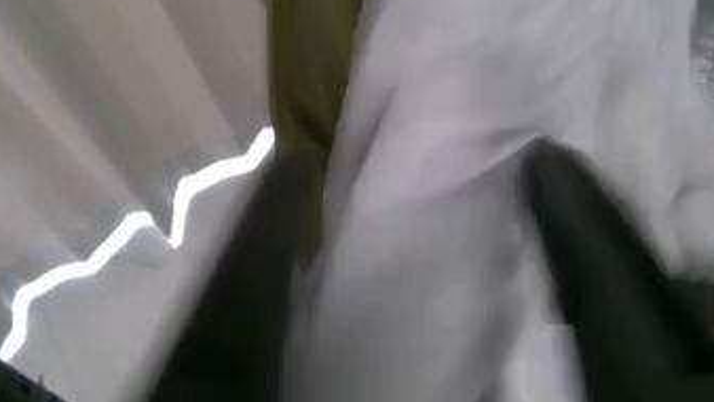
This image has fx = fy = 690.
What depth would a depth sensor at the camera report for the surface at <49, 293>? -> 5.0 ft
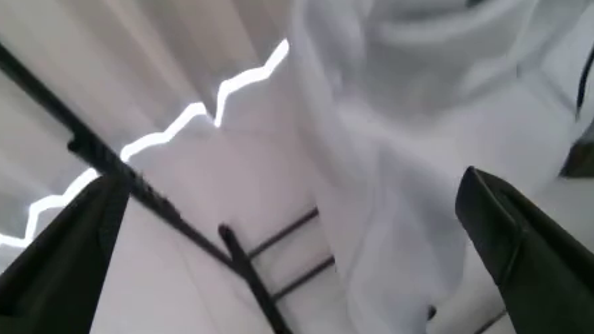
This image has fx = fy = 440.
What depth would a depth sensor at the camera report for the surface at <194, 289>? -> 4.0 ft
